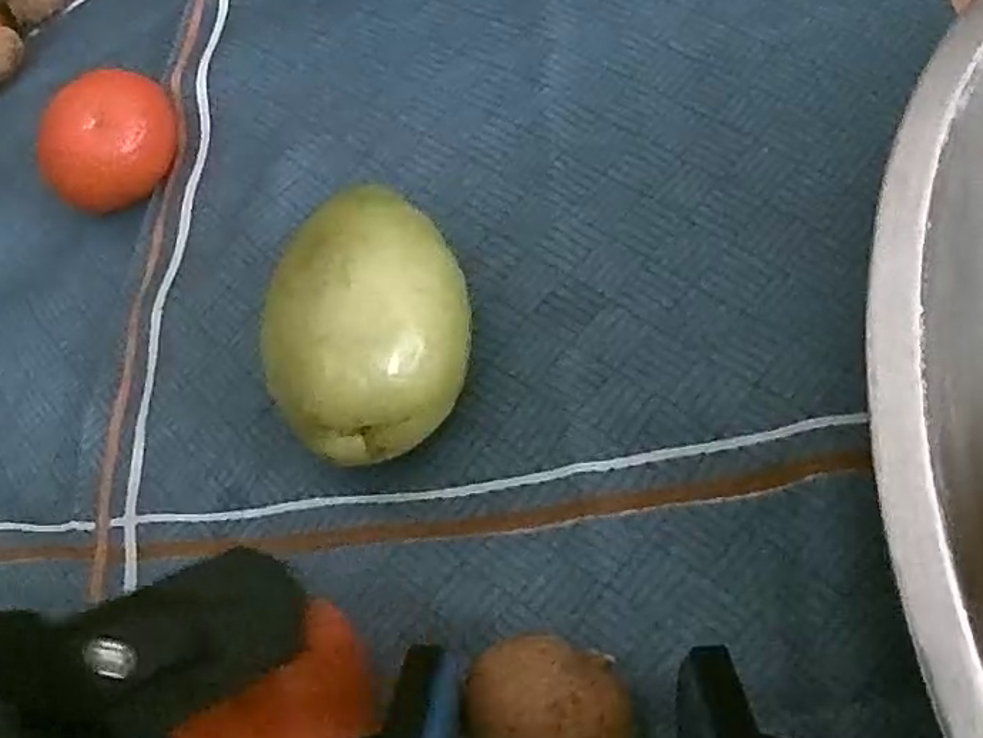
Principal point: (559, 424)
Q1. With axes x right, y down, z forward, give the vector in inches that goes from the camera to the small brown kiwi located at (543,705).
A1. (-0.1, 1.4, 4.6)

